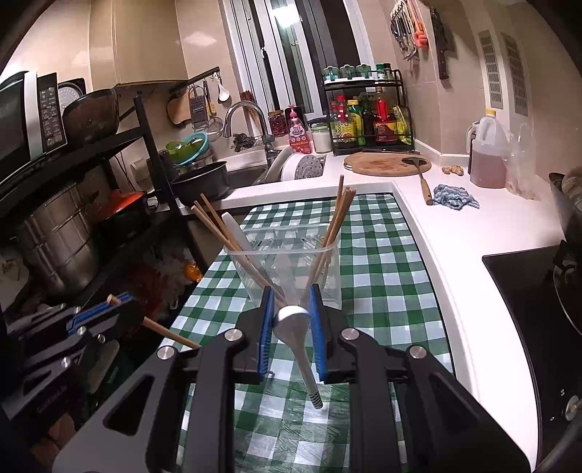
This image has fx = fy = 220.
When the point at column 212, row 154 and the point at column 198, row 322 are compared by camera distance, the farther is the point at column 212, row 154.
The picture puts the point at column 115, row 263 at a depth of 22 inches.
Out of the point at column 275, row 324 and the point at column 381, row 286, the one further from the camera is the point at column 381, row 286.
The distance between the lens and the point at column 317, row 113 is 45 inches.
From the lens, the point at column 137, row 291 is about 27 inches away.
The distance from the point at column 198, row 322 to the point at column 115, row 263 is 18 inches.
